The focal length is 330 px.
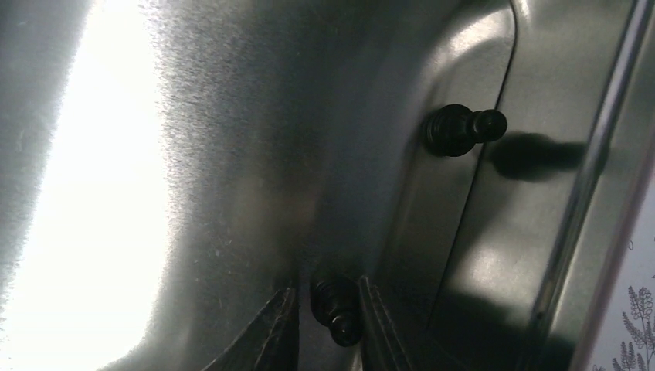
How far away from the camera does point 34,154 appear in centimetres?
9.2

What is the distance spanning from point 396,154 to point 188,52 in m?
0.07

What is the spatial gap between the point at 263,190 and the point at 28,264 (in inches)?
2.76

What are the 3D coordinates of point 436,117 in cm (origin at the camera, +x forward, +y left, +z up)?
(10.8, -3.5, 2.3)

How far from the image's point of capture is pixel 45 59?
0.297ft

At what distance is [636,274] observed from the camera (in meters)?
0.13

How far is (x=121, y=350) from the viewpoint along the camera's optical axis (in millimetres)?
102

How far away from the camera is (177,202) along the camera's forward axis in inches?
3.96

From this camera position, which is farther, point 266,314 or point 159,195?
point 159,195

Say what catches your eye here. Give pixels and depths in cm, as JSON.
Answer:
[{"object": "tray", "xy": [193, 154], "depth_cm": 9.9}]

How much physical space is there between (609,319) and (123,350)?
17.6 cm

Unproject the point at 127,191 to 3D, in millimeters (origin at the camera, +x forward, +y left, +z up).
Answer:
(98, 60, -1)

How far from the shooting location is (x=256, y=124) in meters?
0.10

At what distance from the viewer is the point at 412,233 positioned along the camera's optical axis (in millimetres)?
114

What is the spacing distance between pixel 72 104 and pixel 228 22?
0.05 meters

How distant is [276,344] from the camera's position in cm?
6.6

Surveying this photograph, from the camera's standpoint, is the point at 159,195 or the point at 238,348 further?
the point at 159,195
